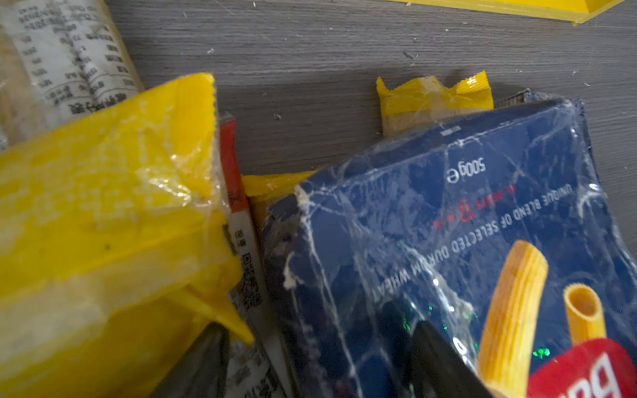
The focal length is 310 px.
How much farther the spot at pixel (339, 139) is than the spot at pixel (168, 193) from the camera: 10.9 centimetres.
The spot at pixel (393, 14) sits 22.1 centimetres from the camera.
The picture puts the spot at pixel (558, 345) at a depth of 12.0 centimetres.
